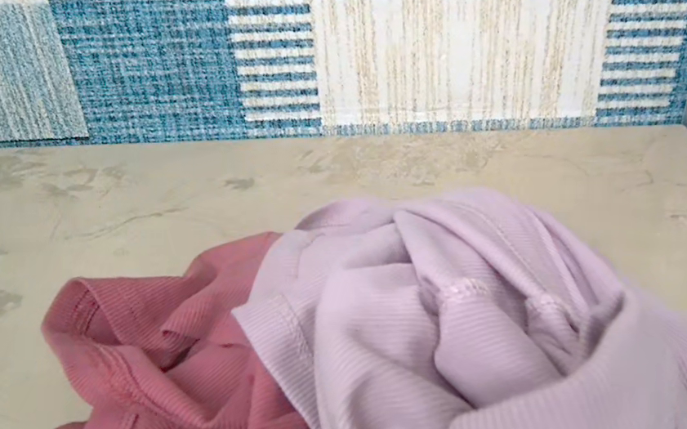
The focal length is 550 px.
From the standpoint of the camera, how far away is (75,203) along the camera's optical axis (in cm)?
42.7

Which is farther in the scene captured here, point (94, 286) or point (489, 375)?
point (94, 286)

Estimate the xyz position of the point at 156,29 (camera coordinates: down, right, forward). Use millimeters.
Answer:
(-147, -152, 484)

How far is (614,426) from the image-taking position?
104 mm

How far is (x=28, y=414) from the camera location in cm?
28.1

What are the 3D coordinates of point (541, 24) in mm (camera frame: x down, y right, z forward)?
(-154, 172, 450)

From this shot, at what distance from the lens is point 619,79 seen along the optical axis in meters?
0.47

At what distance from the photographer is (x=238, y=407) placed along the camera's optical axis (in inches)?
8.01

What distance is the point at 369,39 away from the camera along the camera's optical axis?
0.47 meters

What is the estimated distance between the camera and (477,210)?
0.24 metres

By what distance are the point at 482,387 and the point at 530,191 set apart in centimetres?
25.5

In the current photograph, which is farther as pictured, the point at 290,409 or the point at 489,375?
the point at 290,409

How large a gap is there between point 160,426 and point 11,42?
1.366ft

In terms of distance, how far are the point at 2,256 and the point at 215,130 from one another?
199 millimetres

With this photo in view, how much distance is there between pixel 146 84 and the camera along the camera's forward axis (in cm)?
50.9

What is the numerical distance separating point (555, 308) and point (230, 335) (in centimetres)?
14.5

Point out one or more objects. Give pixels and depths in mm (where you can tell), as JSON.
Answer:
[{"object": "pale lilac-pink cloth", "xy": [535, 386]}, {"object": "dark rose-red cloth", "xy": [169, 386], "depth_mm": 209}]

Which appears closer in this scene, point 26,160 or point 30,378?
point 30,378
